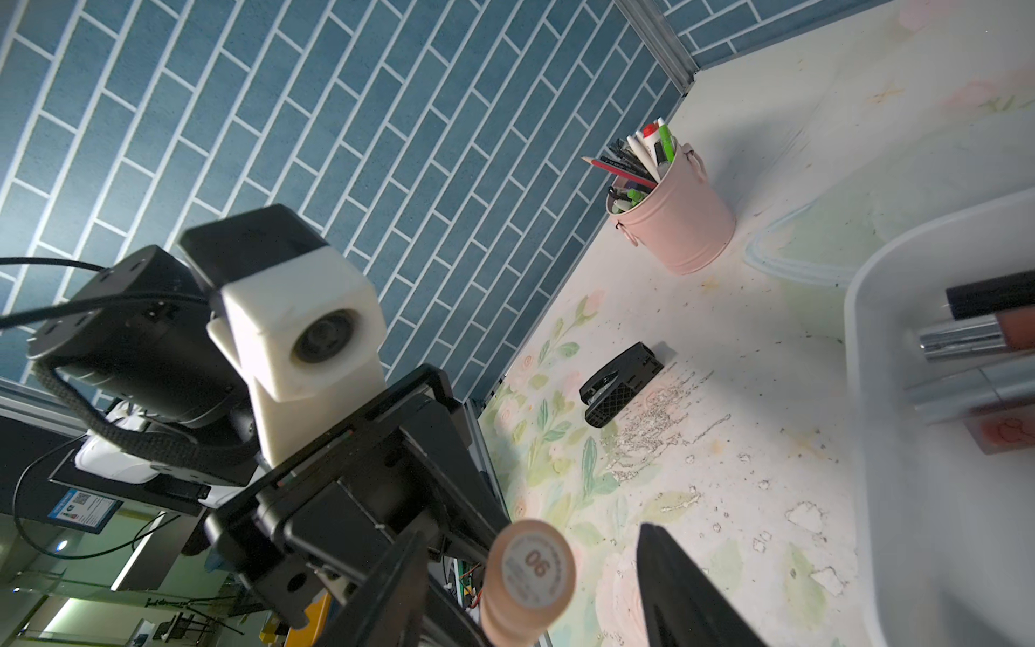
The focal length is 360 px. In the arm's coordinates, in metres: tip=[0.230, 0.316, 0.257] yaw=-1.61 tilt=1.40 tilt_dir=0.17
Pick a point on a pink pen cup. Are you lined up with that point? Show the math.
Pink pen cup: at (684, 223)
Spot straight below the gripper: (529, 544)
Offset right in the picture ~ 0.055 m
Offset up in the picture ~ 0.331 m
Picture right, in the arm's axes = (cos(yaw), sin(yaw)) = (cos(-1.61), sin(-1.61)) = (-0.039, -0.999)
Picture up, in the arm's axes = (-sin(yaw), cos(yaw)) = (0.999, -0.039)
Move = offset right * picture right + offset up * picture up = 0.055 * (-0.039, -0.999) + 0.331 * (0.999, -0.039) = (0.329, -0.068) m
New position = tip + move = (0.230, 0.316) + (0.329, -0.068) = (0.559, 0.248) m
Distance to move = sqrt(0.329**2 + (-0.068)**2) = 0.336 m
Lined up (within 0.02 m)? 0.336 >= 0.02, so no
